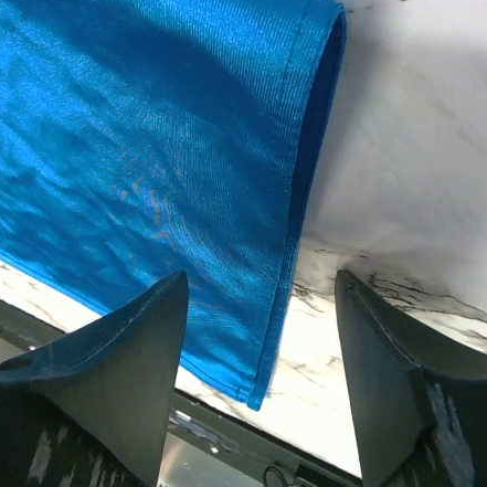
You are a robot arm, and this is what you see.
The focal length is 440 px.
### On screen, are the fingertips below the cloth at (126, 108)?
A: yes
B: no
A

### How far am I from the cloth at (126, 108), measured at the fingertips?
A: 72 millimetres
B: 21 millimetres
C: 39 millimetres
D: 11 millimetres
A

